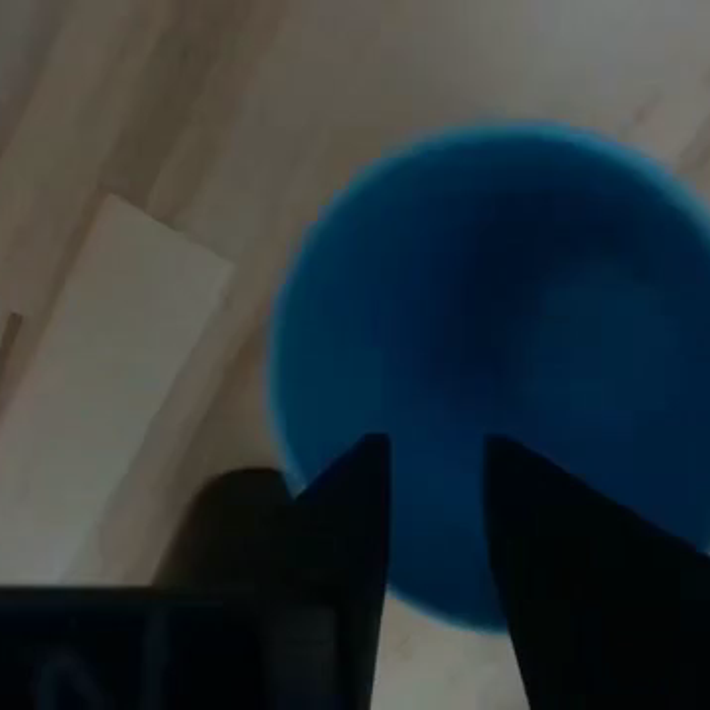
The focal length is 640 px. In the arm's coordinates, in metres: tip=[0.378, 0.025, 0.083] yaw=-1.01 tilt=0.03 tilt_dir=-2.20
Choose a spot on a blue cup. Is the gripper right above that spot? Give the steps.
Blue cup: pixel (519, 304)
Where the gripper would land: (421, 345)
Gap right in the picture ≈ 0.028 m
Gap up in the picture ≈ 0.006 m
Picture right, in the arm's axes = (cos(yaw), sin(yaw)) = (cos(-1.01), sin(-1.01)) = (0.532, -0.847)
Picture up, in the arm's axes = (-sin(yaw), cos(yaw)) = (0.847, 0.532)
Move = gap right × picture right + gap up × picture up = 0.028 × (0.532, -0.847) + 0.006 × (0.847, 0.532) = (0.020, -0.021) m
Target = tip + move = (0.378, 0.025) + (0.020, -0.021) = (0.398, 0.004) m
Distance to move = √(0.020² + (-0.021)²) = 0.029 m
Lined up (within 0.02 m)? 0.029 ≥ 0.02, so no
